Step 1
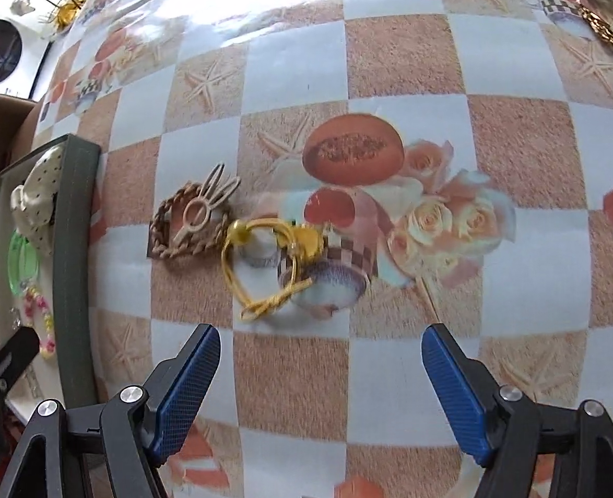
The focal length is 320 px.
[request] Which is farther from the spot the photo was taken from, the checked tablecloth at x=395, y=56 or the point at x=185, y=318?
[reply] point at x=185, y=318
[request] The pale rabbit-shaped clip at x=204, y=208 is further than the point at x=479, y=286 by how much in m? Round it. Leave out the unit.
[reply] 0.04
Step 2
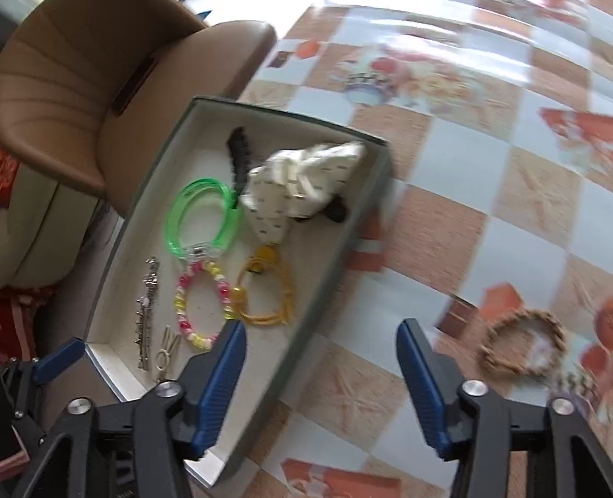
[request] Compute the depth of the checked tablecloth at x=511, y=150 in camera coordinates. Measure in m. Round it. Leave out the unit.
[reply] 0.20
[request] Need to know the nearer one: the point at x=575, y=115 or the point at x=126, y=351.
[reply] point at x=575, y=115
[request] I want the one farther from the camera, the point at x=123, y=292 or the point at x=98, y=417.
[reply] point at x=123, y=292
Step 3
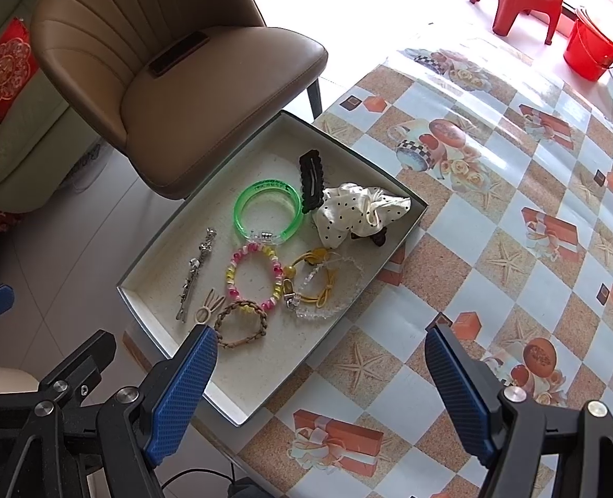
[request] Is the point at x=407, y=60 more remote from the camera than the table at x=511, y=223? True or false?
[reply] True.
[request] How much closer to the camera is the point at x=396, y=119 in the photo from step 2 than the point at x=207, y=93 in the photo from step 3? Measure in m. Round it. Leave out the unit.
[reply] 0.36
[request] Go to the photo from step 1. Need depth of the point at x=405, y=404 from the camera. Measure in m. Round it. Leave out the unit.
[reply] 0.15
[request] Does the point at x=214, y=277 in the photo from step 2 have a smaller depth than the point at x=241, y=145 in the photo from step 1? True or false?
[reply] False.
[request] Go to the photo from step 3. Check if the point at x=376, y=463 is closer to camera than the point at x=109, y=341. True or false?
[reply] False.
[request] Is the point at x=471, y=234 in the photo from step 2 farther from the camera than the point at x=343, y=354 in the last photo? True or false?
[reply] False.
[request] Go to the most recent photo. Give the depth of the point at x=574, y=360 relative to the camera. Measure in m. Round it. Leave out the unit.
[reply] 0.27
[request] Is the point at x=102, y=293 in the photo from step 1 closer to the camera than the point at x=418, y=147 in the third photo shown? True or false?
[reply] True.
